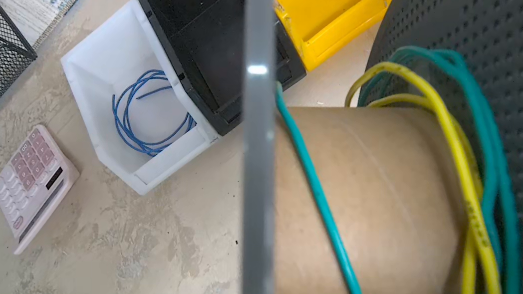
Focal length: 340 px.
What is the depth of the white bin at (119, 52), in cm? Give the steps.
True size ≈ 18.6 cm
Opposite edges: (90, 34), (173, 172)
Apparent size = √((173 - 90)² + (172 - 34)²) = 161 px
Distance = focal length × true size / apparent size = 340 × 18.6 / 161 = 39.3 cm
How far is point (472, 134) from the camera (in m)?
0.095
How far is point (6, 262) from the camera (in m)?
0.490
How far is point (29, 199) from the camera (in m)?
0.464
